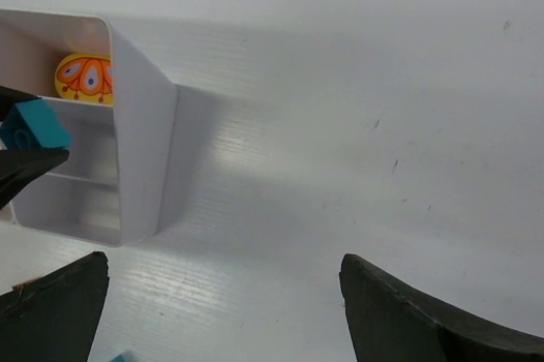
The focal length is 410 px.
does the gripper need to shift left to line up with the teal lego located at (34, 128)
(yes/no)
=> Yes
From this vantage point, how far off is the teal lego located at (34, 128), in millimetres? Tell me briefly.
=> About 228 mm from the camera.
